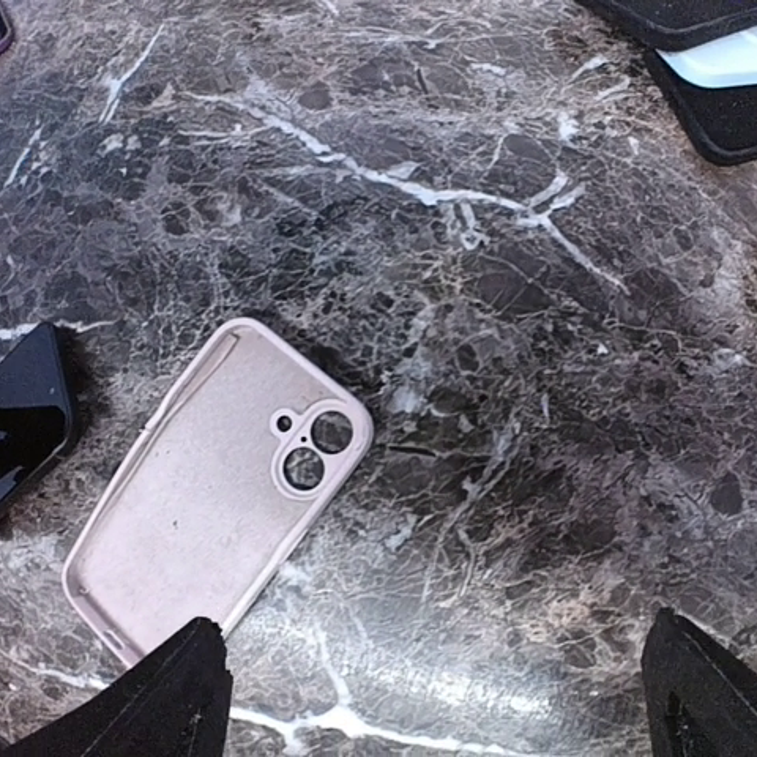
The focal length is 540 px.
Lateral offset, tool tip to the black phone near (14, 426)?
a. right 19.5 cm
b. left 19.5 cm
b
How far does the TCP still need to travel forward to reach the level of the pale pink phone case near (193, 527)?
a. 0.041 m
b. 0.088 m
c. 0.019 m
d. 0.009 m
b
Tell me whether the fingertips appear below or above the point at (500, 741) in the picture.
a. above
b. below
a
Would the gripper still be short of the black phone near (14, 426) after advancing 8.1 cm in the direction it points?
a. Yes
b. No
a
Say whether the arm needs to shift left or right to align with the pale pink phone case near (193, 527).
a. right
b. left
b
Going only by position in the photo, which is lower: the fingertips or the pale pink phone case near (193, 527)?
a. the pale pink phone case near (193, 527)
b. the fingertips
b
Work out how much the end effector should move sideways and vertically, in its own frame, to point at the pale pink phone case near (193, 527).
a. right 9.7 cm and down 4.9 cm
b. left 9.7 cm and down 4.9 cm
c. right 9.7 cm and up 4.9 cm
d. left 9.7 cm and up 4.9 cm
b
